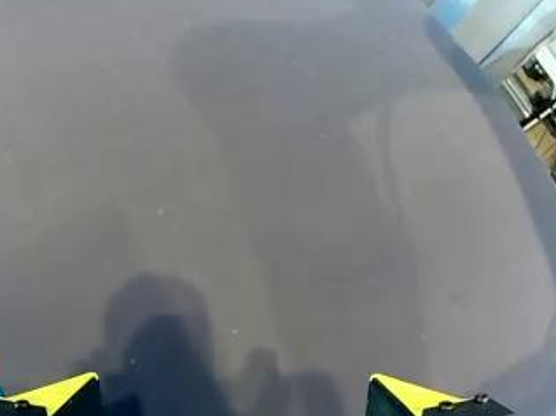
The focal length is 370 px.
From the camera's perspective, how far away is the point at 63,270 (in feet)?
0.736

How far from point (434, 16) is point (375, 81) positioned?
0.224 meters

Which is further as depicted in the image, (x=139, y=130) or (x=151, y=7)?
(x=151, y=7)

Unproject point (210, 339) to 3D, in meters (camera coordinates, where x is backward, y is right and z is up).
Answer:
(-0.236, -0.045, -0.089)

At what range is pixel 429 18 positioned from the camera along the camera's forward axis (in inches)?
18.00

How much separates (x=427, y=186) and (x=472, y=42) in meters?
0.616

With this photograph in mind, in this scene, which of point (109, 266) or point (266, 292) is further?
point (266, 292)

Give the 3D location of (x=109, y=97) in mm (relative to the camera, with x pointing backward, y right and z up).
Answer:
(-282, -140, 98)

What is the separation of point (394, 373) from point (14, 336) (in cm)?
28.6

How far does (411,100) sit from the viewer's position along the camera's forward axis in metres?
0.373

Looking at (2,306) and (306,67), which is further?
(306,67)

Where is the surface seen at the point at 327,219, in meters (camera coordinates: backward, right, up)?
(-0.292, 0.040, -0.009)

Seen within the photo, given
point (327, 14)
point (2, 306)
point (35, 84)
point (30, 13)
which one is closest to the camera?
point (2, 306)

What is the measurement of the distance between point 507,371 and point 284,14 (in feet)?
1.443

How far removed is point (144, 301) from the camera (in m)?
0.233

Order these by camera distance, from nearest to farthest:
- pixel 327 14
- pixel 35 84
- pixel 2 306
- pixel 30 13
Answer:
pixel 2 306
pixel 35 84
pixel 30 13
pixel 327 14

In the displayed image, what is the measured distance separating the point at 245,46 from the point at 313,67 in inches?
2.75

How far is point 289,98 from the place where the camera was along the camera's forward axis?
326 mm

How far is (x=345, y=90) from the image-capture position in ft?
1.149

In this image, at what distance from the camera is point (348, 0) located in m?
0.416

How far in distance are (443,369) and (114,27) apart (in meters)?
0.441

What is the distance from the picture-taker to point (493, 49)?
70.7 centimetres

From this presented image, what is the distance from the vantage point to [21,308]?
205 millimetres
